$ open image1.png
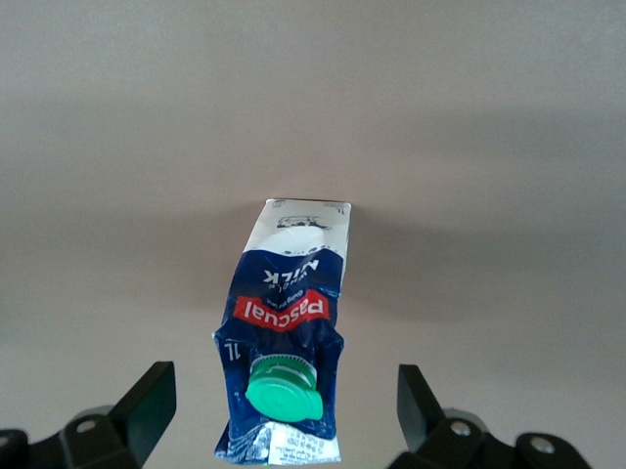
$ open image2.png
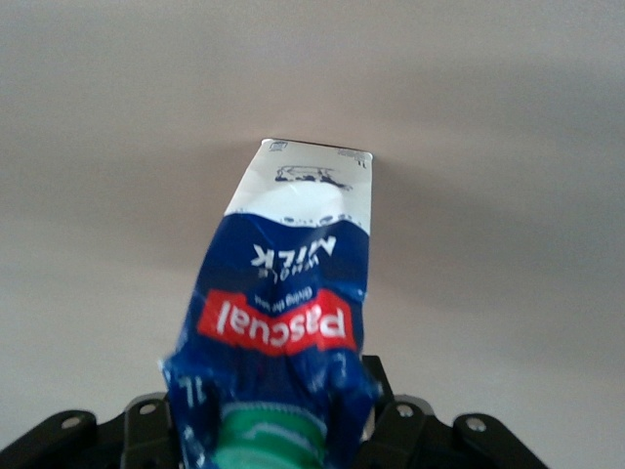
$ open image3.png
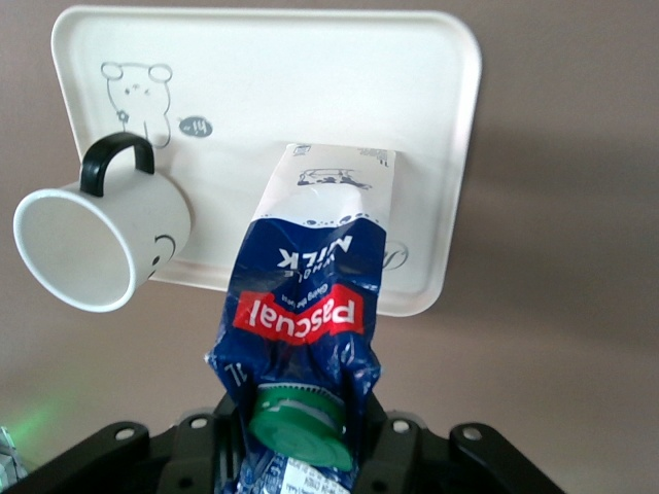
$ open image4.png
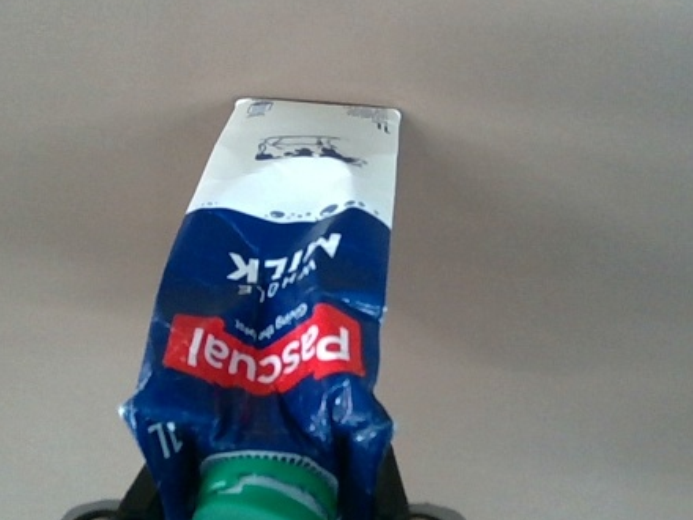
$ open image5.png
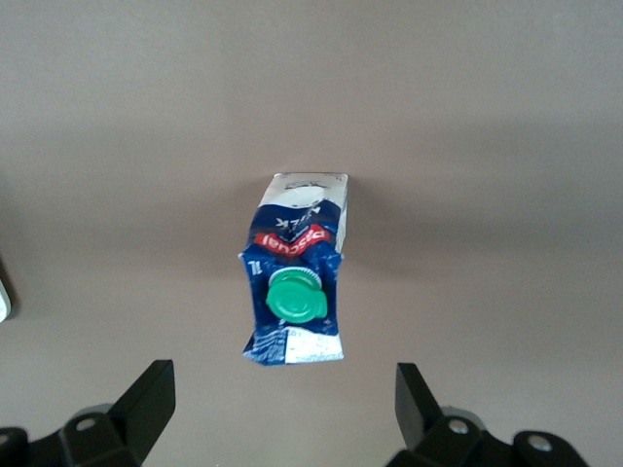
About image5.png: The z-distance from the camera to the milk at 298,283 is 8.1 inches.
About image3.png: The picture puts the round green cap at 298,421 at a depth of 4.8 inches.
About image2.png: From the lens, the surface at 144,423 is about 4.2 inches away.
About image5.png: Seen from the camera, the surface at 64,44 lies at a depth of 13.5 inches.
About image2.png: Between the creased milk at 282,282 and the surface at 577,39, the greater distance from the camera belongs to the surface at 577,39.
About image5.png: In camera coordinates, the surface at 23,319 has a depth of 19.0 inches.
